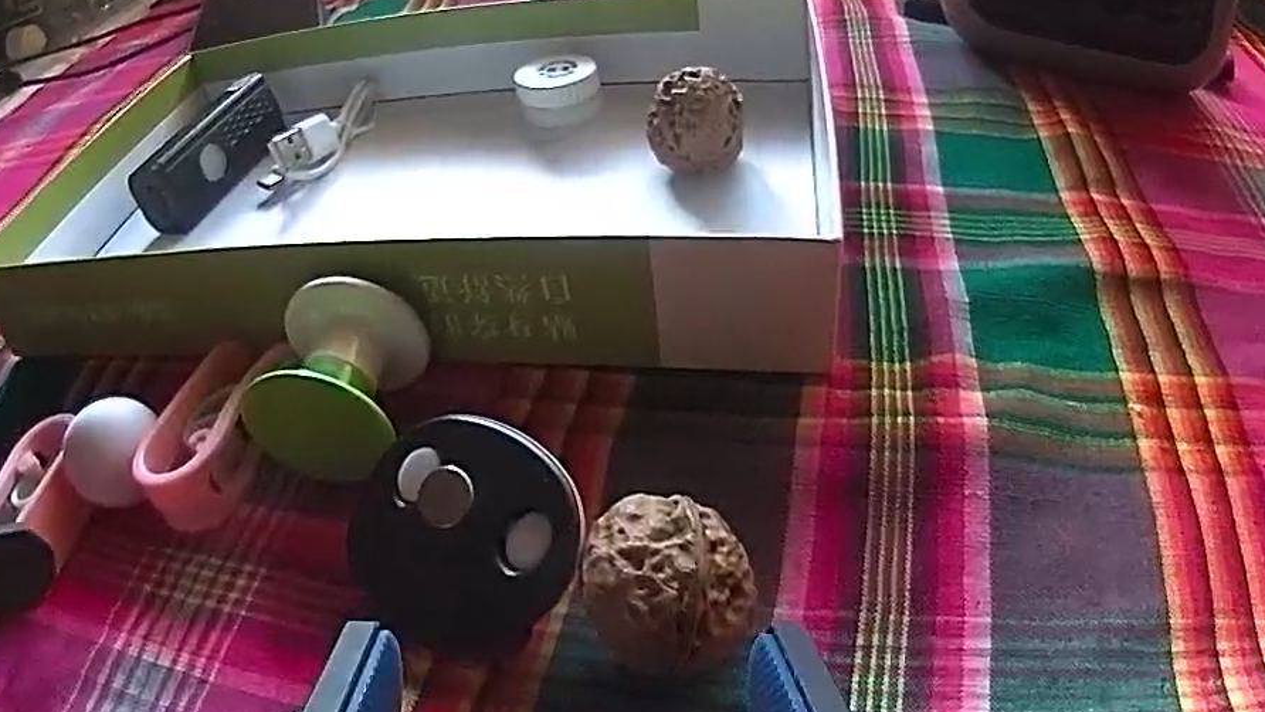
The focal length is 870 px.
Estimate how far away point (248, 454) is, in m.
0.186
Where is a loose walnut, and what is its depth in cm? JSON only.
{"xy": [670, 583], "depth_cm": 13.0}
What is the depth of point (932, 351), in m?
0.182
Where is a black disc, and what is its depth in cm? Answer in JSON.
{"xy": [468, 531], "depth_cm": 14.7}
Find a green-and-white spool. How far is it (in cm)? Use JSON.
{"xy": [341, 382], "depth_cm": 16.2}
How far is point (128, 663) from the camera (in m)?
0.158
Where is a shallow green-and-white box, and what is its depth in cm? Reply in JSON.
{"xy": [716, 311], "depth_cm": 17.5}
